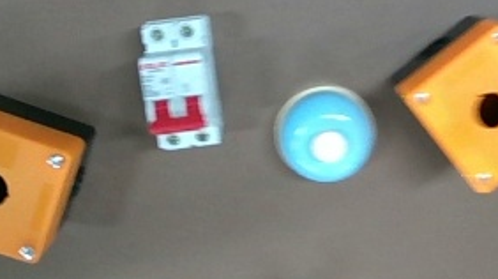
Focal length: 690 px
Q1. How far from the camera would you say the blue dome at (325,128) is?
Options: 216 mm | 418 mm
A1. 418 mm

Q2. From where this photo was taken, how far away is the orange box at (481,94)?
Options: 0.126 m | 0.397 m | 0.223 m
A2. 0.397 m

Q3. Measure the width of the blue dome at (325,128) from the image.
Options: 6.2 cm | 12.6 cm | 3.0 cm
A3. 6.2 cm

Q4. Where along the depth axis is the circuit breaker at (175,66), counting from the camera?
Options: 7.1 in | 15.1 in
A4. 15.1 in

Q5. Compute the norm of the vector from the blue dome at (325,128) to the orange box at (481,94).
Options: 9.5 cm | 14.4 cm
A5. 9.5 cm

